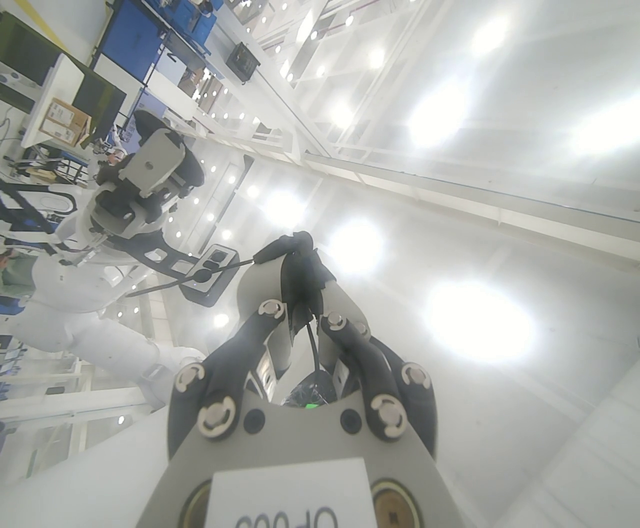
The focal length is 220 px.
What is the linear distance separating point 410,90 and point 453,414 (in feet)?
22.13

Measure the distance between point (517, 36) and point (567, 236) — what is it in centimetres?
363.1

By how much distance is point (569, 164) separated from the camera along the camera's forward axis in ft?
11.12

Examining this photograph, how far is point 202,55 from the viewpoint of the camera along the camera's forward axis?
4512 mm

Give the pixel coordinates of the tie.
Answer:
(191, 279)

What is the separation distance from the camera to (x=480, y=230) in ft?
13.78

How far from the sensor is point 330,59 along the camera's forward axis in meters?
5.82

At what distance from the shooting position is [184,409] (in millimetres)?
63

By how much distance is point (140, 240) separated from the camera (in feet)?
0.76

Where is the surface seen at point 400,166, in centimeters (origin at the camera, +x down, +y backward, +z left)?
(-219.5, -508.6, -211.8)

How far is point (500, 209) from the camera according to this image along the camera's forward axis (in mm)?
3740

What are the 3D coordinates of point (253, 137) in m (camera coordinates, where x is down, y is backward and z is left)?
(-3.575, -6.393, 1.567)

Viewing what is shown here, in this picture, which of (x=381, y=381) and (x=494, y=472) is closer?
(x=381, y=381)

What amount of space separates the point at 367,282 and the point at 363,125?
4066 mm

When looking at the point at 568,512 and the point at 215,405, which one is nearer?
the point at 215,405

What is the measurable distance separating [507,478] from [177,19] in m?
9.54

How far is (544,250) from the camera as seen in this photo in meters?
3.65
